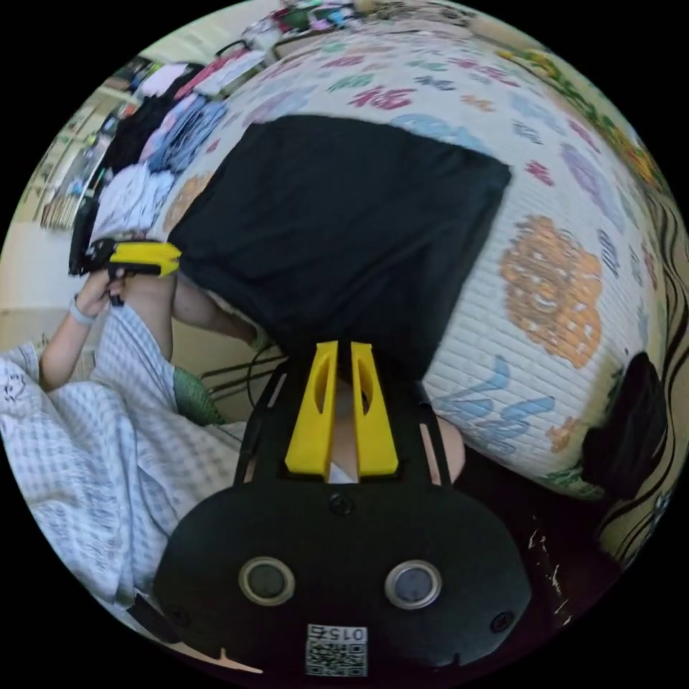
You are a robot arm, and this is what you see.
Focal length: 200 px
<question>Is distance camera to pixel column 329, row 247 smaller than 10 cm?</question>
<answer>No</answer>
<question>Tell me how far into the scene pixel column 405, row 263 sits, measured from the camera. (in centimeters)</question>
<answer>Estimated at 17 cm.</answer>
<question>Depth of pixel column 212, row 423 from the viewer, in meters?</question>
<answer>Close to 0.27 m.</answer>
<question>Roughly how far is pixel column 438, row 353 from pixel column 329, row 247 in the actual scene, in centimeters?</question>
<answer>About 15 cm, straight-line.</answer>
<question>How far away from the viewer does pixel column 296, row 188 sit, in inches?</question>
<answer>7 in.</answer>
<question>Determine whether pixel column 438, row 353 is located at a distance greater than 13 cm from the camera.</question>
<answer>Yes</answer>
